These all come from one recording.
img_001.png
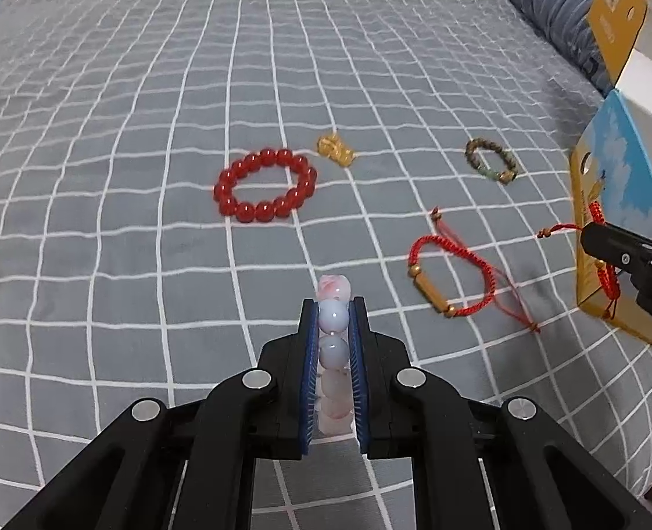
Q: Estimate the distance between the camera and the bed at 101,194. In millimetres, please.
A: 230 mm
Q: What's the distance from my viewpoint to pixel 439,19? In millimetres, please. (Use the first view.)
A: 564 mm
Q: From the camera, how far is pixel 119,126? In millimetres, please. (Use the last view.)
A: 269 mm
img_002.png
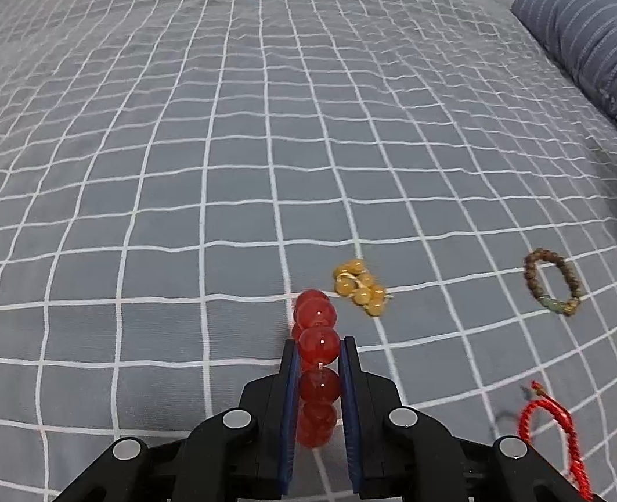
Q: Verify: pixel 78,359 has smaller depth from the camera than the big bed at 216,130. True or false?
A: true
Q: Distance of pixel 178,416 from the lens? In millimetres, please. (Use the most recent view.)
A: 150 mm
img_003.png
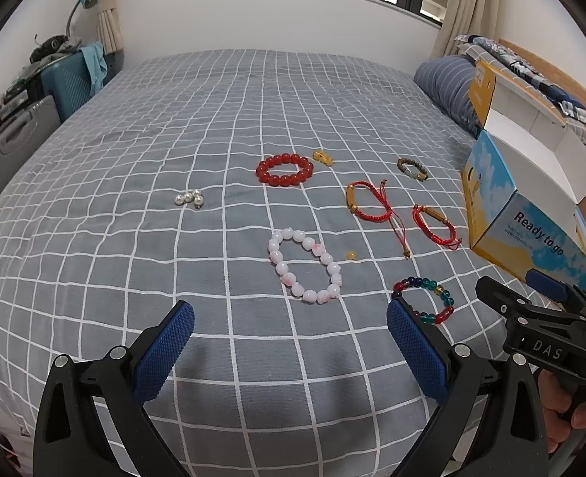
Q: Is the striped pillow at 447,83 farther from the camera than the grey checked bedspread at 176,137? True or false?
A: true
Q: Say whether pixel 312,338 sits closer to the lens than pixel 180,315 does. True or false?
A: false
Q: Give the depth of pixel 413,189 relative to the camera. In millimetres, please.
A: 317 mm
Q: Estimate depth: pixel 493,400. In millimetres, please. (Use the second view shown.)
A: 170 mm
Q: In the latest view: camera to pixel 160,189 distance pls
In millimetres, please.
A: 262 mm
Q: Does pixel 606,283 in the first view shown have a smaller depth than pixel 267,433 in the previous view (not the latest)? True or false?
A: false
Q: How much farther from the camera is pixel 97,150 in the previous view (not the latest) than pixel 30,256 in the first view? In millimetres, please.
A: 67 mm
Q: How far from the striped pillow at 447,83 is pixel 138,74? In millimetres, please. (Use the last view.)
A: 1295 mm
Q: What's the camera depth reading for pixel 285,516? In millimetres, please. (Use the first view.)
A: 153 mm
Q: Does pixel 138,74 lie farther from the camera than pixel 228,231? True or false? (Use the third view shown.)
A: true
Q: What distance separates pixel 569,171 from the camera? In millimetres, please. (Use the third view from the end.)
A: 343 mm
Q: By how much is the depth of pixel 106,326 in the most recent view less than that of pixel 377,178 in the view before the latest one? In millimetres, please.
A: 127 mm
